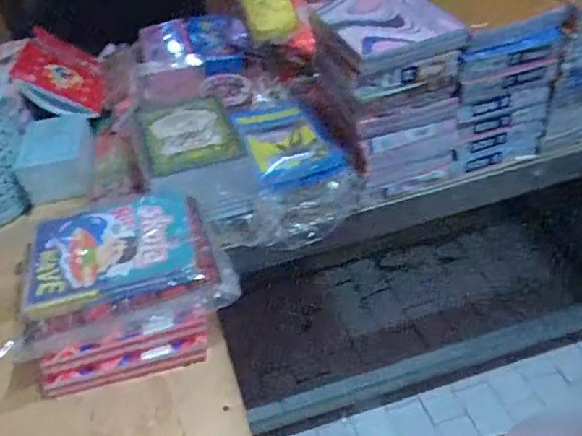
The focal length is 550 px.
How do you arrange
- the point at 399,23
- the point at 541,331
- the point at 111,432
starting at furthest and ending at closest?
1. the point at 541,331
2. the point at 399,23
3. the point at 111,432

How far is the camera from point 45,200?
93.2 cm

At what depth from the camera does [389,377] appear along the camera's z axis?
1.433 meters

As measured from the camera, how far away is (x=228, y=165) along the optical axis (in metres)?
0.812

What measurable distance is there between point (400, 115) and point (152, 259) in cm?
43.2

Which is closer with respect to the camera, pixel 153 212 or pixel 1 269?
pixel 153 212

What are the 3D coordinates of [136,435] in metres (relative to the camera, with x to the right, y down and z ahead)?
(-0.188, 0.265, 0.659)

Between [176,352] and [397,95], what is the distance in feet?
1.591

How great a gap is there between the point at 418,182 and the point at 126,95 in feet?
2.008

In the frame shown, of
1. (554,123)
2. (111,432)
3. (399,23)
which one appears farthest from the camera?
(554,123)

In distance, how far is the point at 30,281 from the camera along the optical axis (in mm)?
695

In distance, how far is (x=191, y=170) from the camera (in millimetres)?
790

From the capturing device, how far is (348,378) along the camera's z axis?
1.396 meters

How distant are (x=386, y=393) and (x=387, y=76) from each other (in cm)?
92.8

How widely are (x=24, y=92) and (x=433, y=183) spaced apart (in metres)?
0.764

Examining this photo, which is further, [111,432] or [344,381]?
[344,381]

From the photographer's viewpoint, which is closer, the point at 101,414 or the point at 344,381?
the point at 101,414

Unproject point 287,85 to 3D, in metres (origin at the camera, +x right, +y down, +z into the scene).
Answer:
(-0.007, -0.252, 1.046)

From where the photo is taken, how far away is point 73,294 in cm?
65.5

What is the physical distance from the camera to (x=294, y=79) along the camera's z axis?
3.450 feet

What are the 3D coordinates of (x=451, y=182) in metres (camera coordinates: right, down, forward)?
(0.277, -0.061, 0.967)

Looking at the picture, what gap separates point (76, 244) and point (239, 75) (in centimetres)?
47.1

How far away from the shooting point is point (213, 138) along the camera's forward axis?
2.799ft
